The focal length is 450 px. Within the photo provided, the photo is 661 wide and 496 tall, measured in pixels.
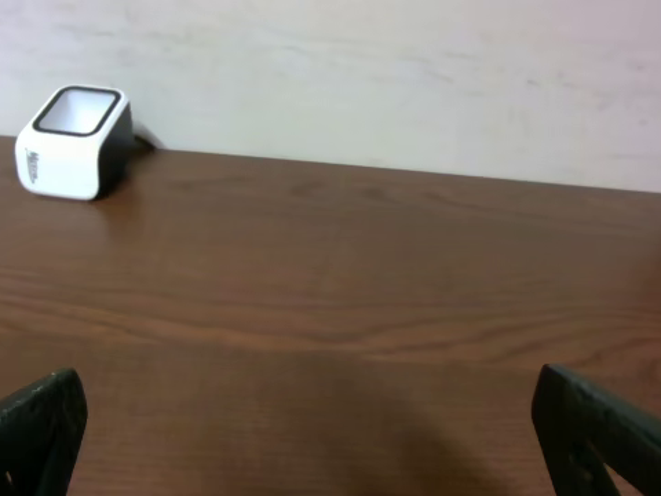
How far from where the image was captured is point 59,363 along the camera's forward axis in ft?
0.921

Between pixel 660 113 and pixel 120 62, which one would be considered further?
pixel 660 113

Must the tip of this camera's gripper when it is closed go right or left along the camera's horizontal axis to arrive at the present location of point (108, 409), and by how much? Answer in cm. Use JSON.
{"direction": "left", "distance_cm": 12.7}

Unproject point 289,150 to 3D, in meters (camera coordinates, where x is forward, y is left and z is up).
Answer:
(0.598, 0.055, 0.130)

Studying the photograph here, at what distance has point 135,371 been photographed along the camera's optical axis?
0.932ft

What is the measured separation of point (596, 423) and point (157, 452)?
23.1 centimetres

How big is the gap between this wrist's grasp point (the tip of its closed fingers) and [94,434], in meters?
0.209

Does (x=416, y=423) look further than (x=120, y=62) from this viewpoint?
No

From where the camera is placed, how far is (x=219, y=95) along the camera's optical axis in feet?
1.820

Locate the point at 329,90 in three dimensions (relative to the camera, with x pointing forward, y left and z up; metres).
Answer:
(0.557, 0.002, 0.197)

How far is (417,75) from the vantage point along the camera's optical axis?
552 mm

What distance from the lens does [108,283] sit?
1.153ft

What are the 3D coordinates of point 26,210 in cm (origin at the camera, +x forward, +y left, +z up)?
(42.6, 30.4, 3.8)

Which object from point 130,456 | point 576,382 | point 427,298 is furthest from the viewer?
point 427,298

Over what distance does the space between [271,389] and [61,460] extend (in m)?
0.212

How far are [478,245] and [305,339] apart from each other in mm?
236

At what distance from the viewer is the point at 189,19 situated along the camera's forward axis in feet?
1.664

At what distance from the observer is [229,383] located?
0.286 meters

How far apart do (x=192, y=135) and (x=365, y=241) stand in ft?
0.954

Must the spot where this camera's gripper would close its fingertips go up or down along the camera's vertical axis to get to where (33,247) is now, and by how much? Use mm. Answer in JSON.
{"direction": "up", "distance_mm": 35}

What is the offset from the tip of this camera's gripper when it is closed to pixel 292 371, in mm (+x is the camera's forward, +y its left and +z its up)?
(208, 20, -49)

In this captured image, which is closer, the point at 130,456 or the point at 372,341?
the point at 130,456

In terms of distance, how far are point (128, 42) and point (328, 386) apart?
1.541 feet

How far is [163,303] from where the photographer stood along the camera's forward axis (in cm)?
34.0

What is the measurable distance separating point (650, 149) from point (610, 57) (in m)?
0.147

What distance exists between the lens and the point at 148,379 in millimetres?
280

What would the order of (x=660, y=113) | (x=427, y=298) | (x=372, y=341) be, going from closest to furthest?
(x=372, y=341) → (x=427, y=298) → (x=660, y=113)
